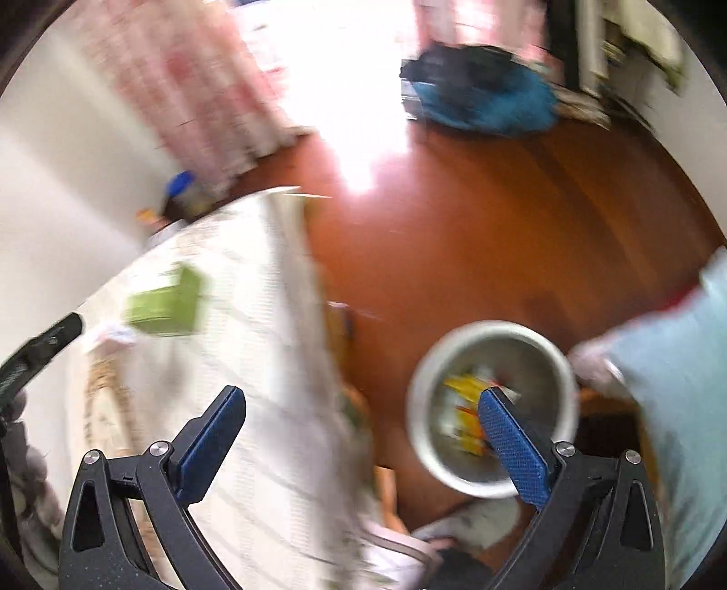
Can you see whether pixel column 283, row 517 or pixel column 262, row 90 is farther from the camera?
(a) pixel column 283, row 517
(b) pixel column 262, row 90
Answer:
(b)
How far away from the viewer does pixel column 523, row 203 sit?
(a) 145.1 cm
(b) 73.1 cm
Answer:
(b)
Pixel column 517, row 503 — depth?
(a) 21.6 cm
(b) 44.6 cm
Answer:
(b)
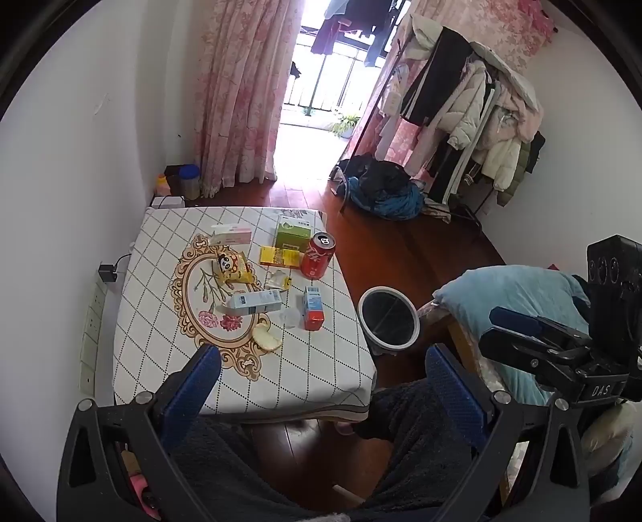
Can you see whether pixel column 421, row 135 or pixel column 229, row 355 is farther from the camera?
(a) pixel column 229, row 355
(b) pixel column 421, row 135
Answer:
(b)
How far away from the viewer does pixel column 224, row 181 sit?
(a) 243.0 cm
(b) 139.1 cm
Answer:
(b)
Pixel column 294, row 415 — depth?
(a) 47.3 cm
(b) 29.5 cm
Answer:
(a)
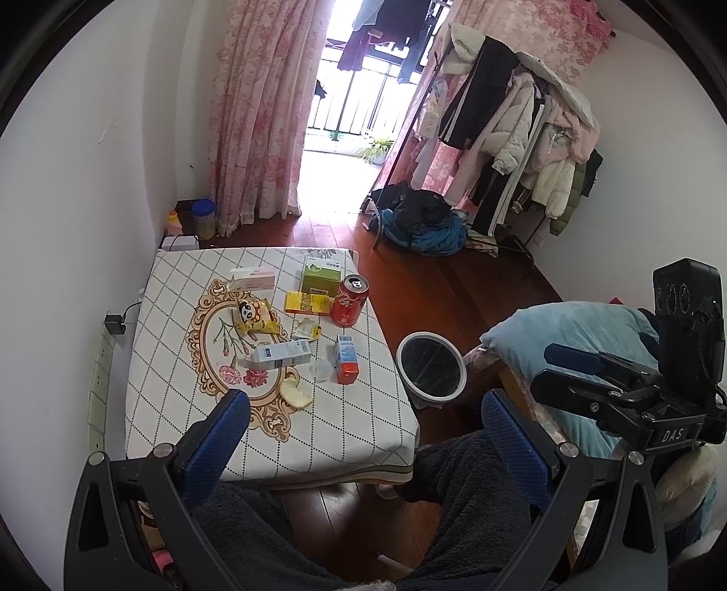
Can you see whether pixel column 464, row 82 or pixel column 316, row 157 is farther from the camera?
(a) pixel column 316, row 157
(b) pixel column 464, row 82
Answer:
(a)
How far away from the viewer does pixel column 532, row 438 sit?
(a) 7.3 cm
(b) 3.5 cm
(c) 15.1 cm
Answer:
(a)
Pixel column 487, row 218 — depth?
(a) 86.8 cm
(b) 155.1 cm
Answer:
(b)
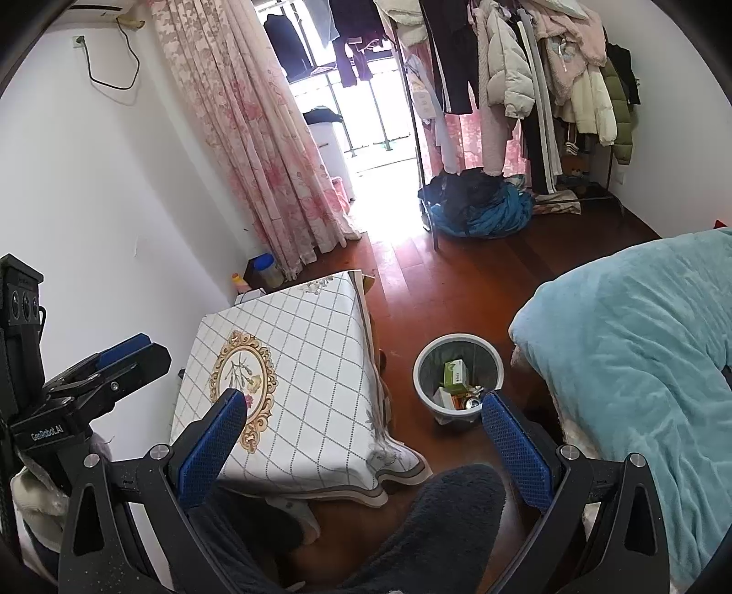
Can you see whether pixel column 214, row 306 or pixel column 169, row 255 is farther from the camera?
(a) pixel column 214, row 306
(b) pixel column 169, row 255
Answer:
(a)
How far away from the viewer does pixel column 530, row 445 sit?
(a) 7.5 cm
(b) 5.1 cm
(c) 3.5 cm
Answer:
(a)
Pixel column 294, row 420 — depth?
(a) 18.0 cm
(b) 10.2 cm
(c) 56.4 cm
(d) 31.9 cm
Answer:
(c)
